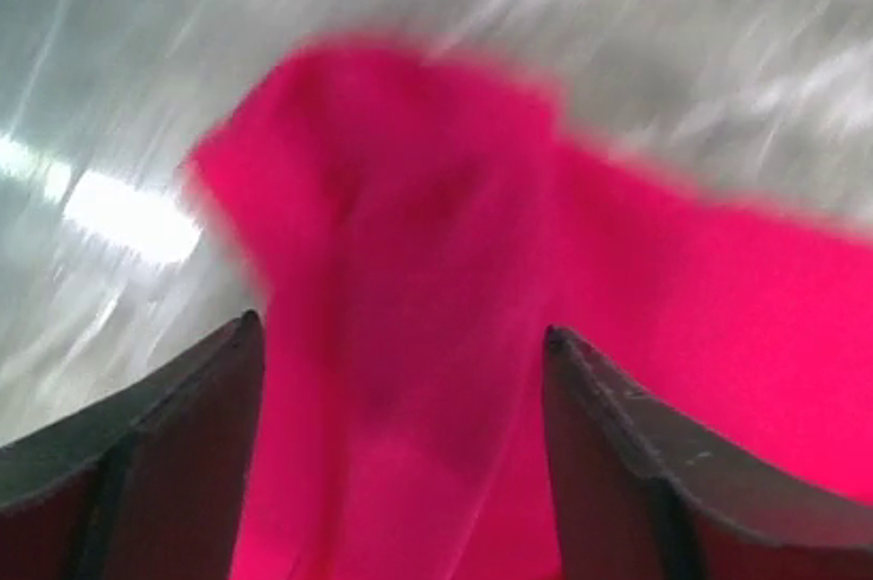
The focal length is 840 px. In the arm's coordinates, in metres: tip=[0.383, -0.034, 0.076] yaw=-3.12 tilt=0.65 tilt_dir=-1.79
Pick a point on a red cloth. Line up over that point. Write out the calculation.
Red cloth: pixel (417, 214)
Spot straight below the gripper: (377, 278)
Gap right in the picture ≈ 0.009 m
Gap up in the picture ≈ 0.015 m
Picture right, in the arm's axes = (cos(yaw), sin(yaw)) = (cos(-3.12), sin(-3.12)) = (-1.000, -0.022)
Picture up, in the arm's axes = (-sin(yaw), cos(yaw)) = (0.022, -1.000)
Move = gap right × picture right + gap up × picture up = 0.009 × (-1.000, -0.022) + 0.015 × (0.022, -1.000) = (-0.009, -0.015) m
New position = tip + move = (0.383, -0.034) + (-0.009, -0.015) = (0.374, -0.049) m
Length of the move = √((-0.009)² + (-0.015)²) = 0.017 m
Lined up before moving (within 0.02 m)? 0.017 < 0.02, so yes
